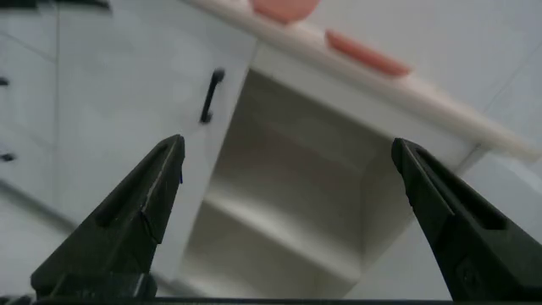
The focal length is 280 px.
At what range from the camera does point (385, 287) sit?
490 millimetres

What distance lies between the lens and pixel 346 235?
0.66m

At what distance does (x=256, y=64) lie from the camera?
454 mm

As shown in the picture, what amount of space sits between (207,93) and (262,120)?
0.43 m

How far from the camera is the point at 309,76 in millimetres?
436

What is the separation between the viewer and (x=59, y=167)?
0.72 metres

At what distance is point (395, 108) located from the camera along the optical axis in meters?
0.42

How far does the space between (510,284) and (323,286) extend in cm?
78.7

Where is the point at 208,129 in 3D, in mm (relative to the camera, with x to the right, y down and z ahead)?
(-116, -41, 522)

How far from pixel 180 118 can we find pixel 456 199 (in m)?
0.51

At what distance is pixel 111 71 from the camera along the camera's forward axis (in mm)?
547

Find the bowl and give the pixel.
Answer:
(284, 8)

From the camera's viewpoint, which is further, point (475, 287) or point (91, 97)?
point (91, 97)

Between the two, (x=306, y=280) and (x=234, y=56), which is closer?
(x=234, y=56)

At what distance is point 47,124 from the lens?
26.52 inches

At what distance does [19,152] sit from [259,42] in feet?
2.51

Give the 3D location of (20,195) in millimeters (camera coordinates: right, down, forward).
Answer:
(-769, 137, 847)
